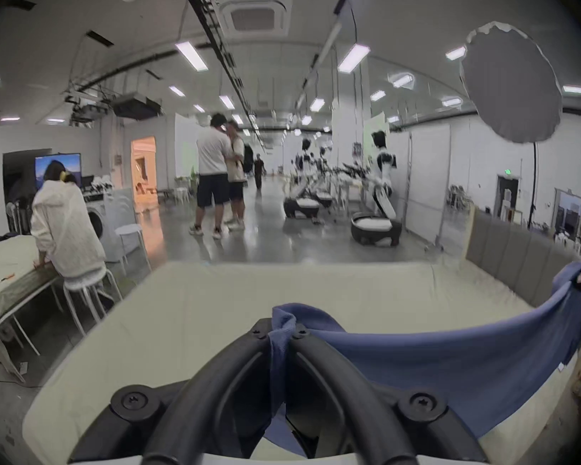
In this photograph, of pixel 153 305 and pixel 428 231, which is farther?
pixel 428 231

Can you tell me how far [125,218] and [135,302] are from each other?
78.63 inches

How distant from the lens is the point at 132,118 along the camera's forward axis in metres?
4.748

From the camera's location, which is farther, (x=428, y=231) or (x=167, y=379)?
(x=428, y=231)

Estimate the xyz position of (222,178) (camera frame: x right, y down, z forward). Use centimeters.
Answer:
(-91.8, -73.2, 258.5)

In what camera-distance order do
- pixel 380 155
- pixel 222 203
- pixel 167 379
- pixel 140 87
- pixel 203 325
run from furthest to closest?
pixel 140 87 > pixel 222 203 > pixel 380 155 > pixel 203 325 > pixel 167 379

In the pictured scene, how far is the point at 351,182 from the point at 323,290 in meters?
3.408

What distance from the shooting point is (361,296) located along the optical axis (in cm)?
78.4

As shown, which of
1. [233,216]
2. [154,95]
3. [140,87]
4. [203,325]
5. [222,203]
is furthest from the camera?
[154,95]

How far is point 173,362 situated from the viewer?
41.7cm

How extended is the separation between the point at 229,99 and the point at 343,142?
176.93 inches

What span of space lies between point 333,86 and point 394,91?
126.47 inches

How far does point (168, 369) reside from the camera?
1.279 ft

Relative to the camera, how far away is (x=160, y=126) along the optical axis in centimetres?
546.0

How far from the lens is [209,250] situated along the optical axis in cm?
240.9

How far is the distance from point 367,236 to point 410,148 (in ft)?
6.309

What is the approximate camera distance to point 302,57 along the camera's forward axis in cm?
515.6

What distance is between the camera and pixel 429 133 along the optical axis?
2418 millimetres

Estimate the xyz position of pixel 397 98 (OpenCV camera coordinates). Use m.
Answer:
(4.669, -5.716, 6.674)

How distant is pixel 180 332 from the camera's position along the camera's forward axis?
0.536 meters

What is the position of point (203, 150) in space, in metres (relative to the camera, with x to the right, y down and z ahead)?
(-1.143, -1.088, 2.375)

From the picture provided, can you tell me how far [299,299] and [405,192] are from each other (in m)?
3.449

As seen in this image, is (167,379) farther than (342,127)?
No
